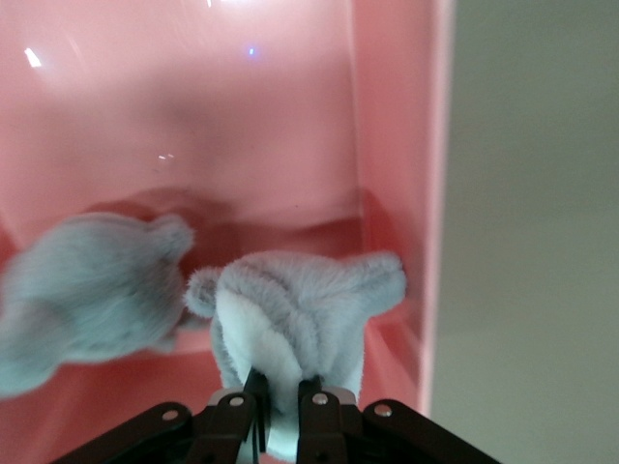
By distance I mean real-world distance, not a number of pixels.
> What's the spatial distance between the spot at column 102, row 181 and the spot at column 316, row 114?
0.130 meters.
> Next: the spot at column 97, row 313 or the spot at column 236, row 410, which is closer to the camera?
The spot at column 236, row 410.
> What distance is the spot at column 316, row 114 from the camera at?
0.205 meters.
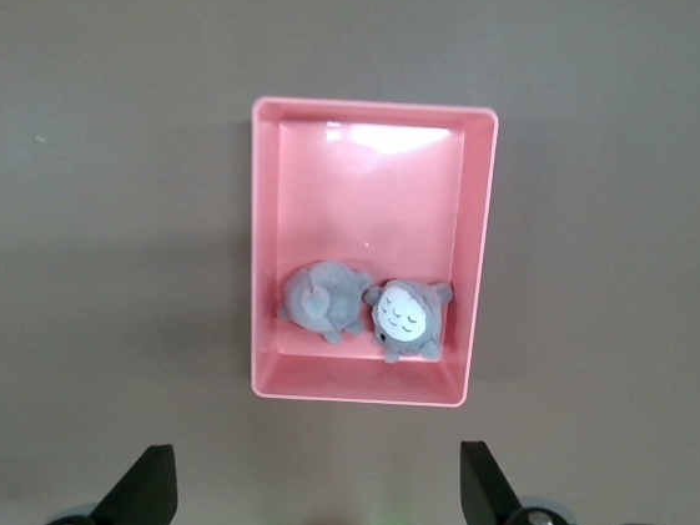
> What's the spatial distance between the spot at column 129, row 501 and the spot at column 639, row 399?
0.694 meters.
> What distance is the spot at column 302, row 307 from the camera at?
0.548 meters.
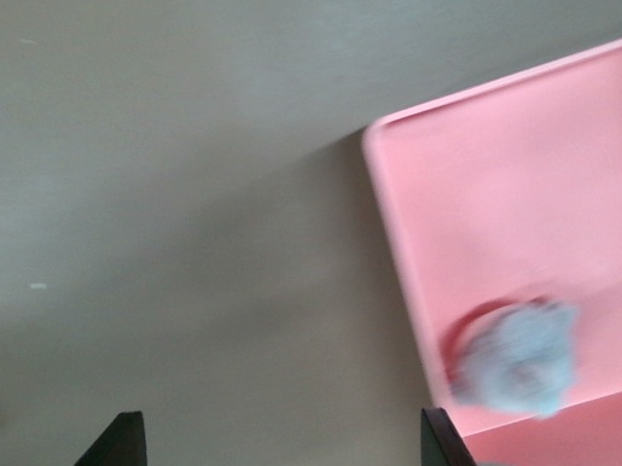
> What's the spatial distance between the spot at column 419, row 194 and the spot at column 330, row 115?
0.093 meters.
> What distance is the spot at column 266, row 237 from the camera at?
0.371 meters.
